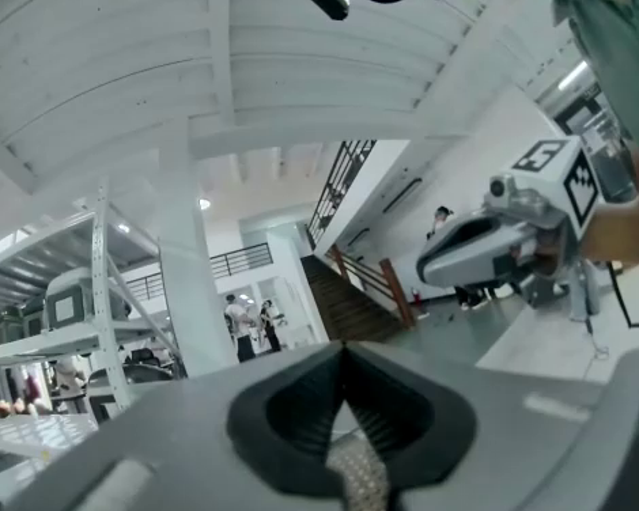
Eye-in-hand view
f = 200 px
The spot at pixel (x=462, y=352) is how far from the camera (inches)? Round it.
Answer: Roughly 68 inches.
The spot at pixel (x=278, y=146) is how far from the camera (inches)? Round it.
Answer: Roughly 65 inches.
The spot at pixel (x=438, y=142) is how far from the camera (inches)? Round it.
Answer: Roughly 101 inches.
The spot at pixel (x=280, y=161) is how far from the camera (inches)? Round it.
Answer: Roughly 243 inches.
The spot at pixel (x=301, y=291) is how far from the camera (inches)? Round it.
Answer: Roughly 129 inches.
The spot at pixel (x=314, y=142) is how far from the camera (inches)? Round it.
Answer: Roughly 69 inches.
